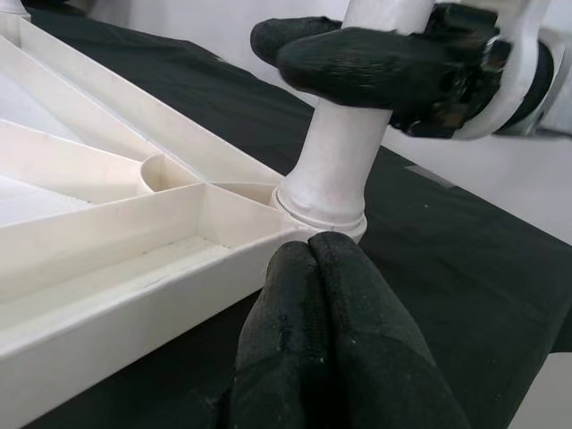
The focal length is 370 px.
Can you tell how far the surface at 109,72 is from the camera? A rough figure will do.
12 inches.
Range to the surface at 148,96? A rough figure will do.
11 inches.
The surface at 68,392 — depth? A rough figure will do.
4 inches.
